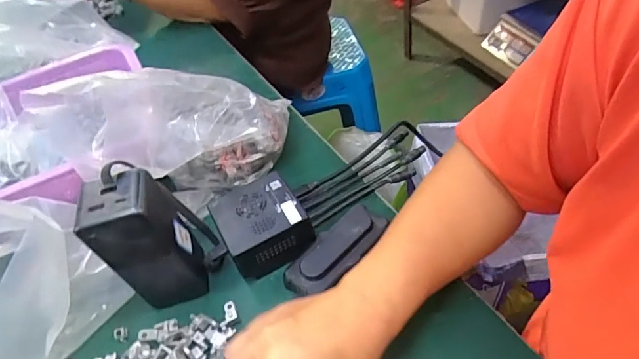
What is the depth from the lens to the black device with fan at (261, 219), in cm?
40.9
